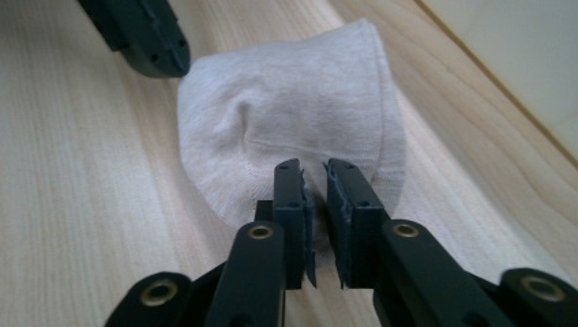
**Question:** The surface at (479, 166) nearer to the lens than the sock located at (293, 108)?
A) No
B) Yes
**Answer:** A

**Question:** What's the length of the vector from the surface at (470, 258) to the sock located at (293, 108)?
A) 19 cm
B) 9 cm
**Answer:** B

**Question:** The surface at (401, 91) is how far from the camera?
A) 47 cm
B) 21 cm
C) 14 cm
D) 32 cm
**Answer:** C

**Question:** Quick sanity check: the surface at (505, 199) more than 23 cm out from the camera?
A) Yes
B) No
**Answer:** B

